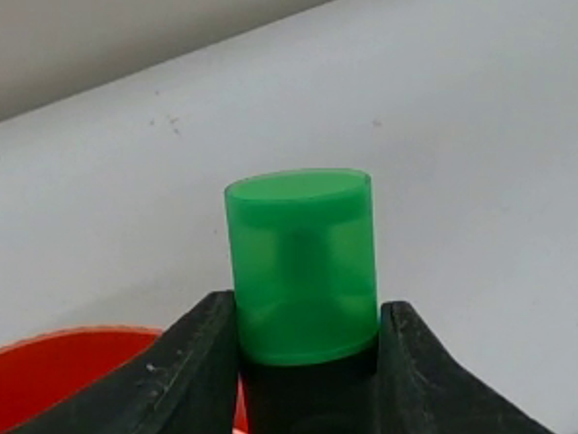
### Find the distance between point (426,264) and the camera.
Options: 574 mm | 338 mm
338 mm

### Looking at this photo, what's the depth of point (297,2)?
Options: 162 mm | 265 mm | 433 mm | 99 mm
433 mm

### Determine whether point (364,384) or point (502,429) is closer to the camera.
Options: point (364,384) | point (502,429)
point (502,429)

### What is the distance between the camera and point (184,294)?
Options: 337 mm | 192 mm
337 mm

